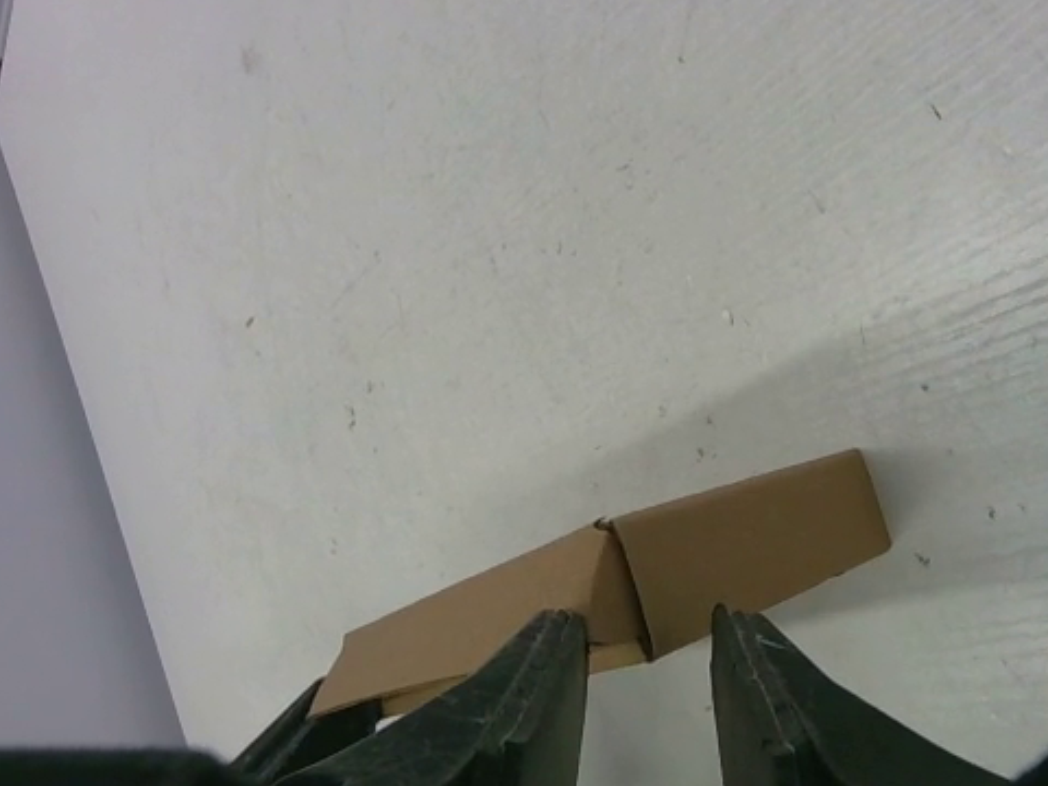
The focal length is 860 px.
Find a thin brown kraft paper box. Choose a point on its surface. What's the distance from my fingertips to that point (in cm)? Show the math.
Where the fingertips would meet: pixel (637, 581), depth ≈ 14.9 cm
Thin brown kraft paper box: pixel (647, 575), depth ≈ 15.4 cm
Forward = object depth − fingertip depth = 15.4 − 14.9 = 0.5 cm
Right of the fingertips ≈ 0.2 cm
Down from the fingertips ≈ -0.1 cm
Distance = √(forward² + right² + down²) = √(0.5² + 0.2² + (-0.1)²) = 0.5 cm
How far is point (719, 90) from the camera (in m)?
0.216
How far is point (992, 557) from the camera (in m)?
0.190
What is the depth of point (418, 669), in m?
0.194
